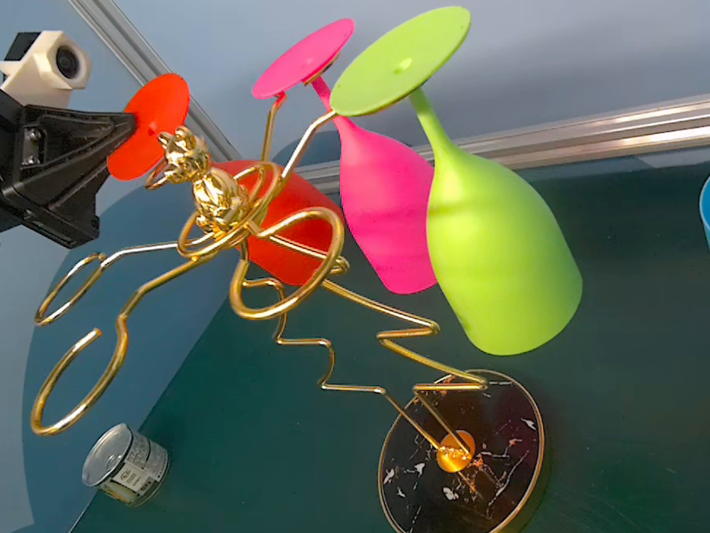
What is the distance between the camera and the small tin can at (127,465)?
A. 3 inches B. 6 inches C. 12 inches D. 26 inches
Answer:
D. 26 inches
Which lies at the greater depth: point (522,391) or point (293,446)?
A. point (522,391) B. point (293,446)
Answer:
B. point (293,446)
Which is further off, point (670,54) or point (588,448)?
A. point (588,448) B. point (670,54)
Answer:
B. point (670,54)
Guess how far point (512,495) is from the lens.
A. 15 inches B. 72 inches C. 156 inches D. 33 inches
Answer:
A. 15 inches
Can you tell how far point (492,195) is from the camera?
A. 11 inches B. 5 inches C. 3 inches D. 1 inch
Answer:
A. 11 inches
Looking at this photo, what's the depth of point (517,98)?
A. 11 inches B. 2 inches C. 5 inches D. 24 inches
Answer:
D. 24 inches
